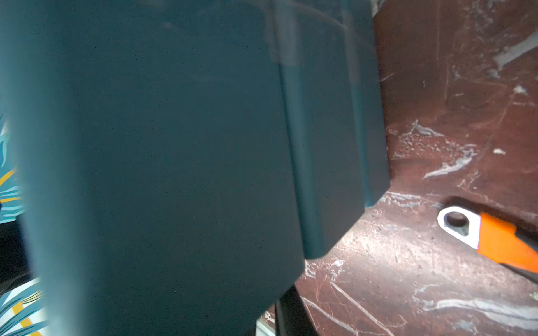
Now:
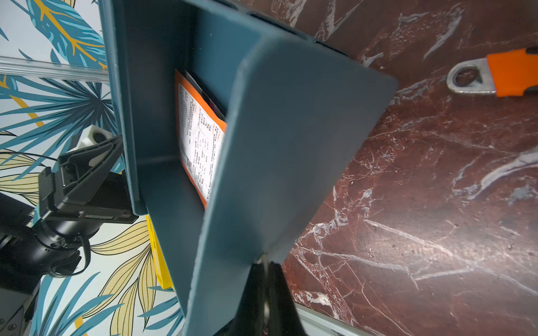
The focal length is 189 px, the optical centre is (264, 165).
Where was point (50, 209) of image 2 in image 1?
out of view
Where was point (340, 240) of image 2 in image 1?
[304, 286]
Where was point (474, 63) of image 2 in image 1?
[467, 214]
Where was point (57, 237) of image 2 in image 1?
out of view
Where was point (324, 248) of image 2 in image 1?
hidden
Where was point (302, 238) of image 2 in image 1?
hidden
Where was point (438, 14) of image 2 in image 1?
[451, 142]
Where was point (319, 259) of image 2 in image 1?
hidden
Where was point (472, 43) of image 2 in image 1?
[472, 189]
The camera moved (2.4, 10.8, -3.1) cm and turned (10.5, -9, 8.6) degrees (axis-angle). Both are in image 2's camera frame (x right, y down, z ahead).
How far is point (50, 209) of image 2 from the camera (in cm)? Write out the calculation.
Match in image 1: out of view, so can't triangulate
Depth ≈ 20.2 cm
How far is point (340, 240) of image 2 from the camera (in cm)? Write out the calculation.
Match in image 1: (304, 286)
Lens distortion: small, but non-square pixels can throw off triangulation
Depth ≈ 27.0 cm
